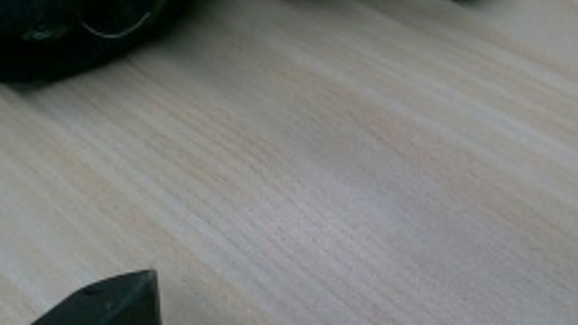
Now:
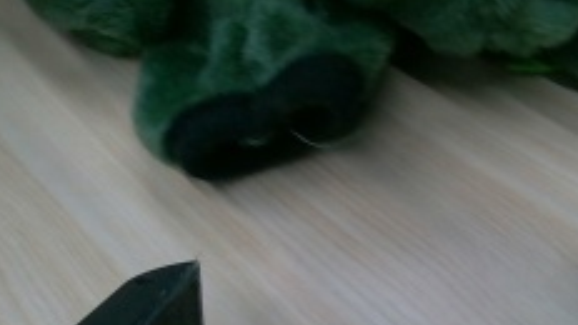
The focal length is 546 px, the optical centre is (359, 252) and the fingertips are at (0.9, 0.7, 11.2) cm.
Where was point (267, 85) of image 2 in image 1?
out of view
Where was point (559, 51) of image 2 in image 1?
out of view
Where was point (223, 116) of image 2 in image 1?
out of view
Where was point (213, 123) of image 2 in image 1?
out of view
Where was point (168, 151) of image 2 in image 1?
out of view
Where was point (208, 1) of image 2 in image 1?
out of view
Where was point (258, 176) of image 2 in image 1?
[70, 81]
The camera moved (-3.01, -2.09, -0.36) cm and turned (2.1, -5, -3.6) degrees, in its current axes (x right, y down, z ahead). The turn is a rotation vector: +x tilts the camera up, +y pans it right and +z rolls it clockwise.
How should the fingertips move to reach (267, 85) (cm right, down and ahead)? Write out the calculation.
Match in image 1: out of view, so can't triangulate
Depth ≈ 12.3 cm
Right of the camera = (x − centre x) × depth / focal length = (267 − 359) × 12.3 / 546 = -2.1 cm
Down from the camera = (y − centre y) × depth / focal length = (85 − 252) × 12.3 / 546 = -3.8 cm
Offset = (right, down, depth) − fingertips = (-2.1, -3.8, 12.3) − (0.9, 0.7, 11.2) = (-3.0, -4.5, 1.1) cm
Between the fingers? no
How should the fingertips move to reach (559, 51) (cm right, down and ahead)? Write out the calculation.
Match in image 1: out of view, so can't triangulate
Depth ≈ 14.9 cm
Right of the camera = (x − centre x) × depth / focal length = (559 − 359) × 14.9 / 546 = 5.5 cm
Down from the camera = (y − centre y) × depth / focal length = (51 − 252) × 14.9 / 546 = -5.5 cm
Offset = (right, down, depth) − fingertips = (5.5, -5.5, 14.9) − (0.9, 0.7, 11.2) = (4.6, -6.2, 3.7) cm
Between the fingers? no
